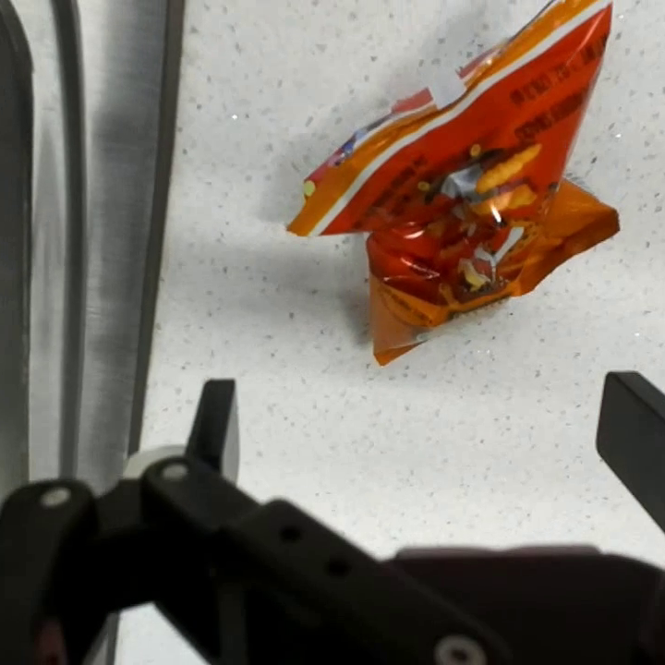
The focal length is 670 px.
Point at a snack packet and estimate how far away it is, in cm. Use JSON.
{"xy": [443, 181], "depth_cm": 20.6}
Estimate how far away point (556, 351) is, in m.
0.33
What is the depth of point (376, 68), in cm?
24.3
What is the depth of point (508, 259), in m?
0.21
